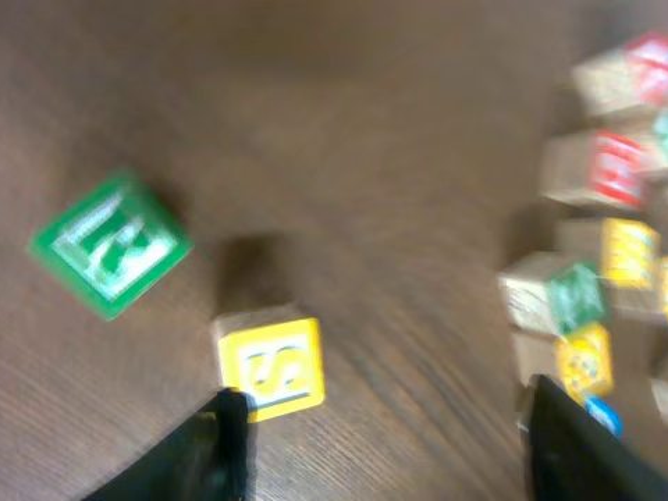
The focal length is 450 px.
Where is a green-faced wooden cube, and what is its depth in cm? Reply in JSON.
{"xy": [114, 242], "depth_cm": 12.9}
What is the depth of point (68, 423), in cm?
15.2
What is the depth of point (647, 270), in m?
0.230
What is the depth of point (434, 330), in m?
0.212
